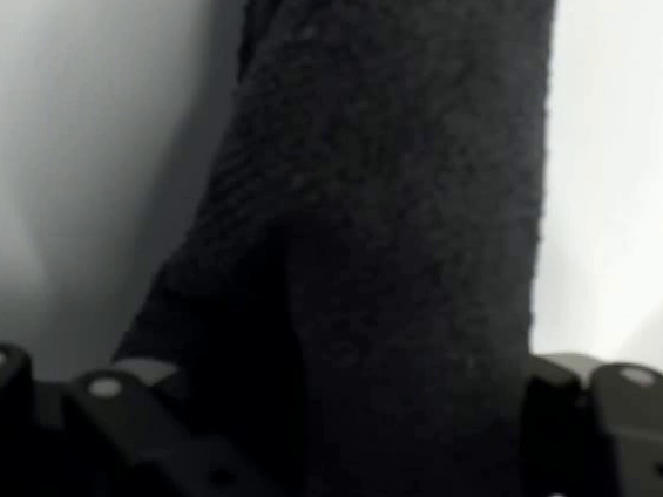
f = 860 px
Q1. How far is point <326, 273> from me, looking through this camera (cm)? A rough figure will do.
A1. 14

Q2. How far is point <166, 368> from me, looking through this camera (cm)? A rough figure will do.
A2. 14

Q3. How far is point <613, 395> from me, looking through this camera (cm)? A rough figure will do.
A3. 13

